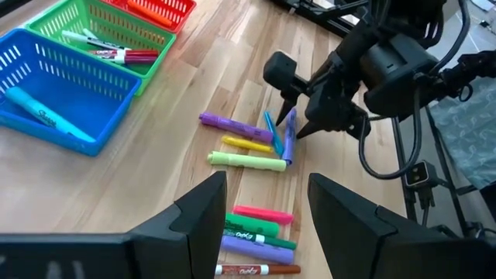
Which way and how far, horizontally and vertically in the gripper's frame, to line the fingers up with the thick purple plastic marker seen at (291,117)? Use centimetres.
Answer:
Right 6.5 centimetres, down 5.9 centimetres.
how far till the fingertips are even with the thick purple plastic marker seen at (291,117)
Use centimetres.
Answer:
Approx. 34.9 centimetres.
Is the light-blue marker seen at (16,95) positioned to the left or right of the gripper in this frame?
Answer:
Left.
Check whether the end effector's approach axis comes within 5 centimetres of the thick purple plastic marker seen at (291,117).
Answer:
No.
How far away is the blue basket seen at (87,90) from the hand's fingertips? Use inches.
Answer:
Approx. 13.6 inches.
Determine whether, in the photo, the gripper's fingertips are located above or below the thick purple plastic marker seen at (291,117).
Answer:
Below.
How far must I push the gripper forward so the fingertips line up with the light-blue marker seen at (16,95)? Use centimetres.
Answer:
Approx. 19.7 centimetres.
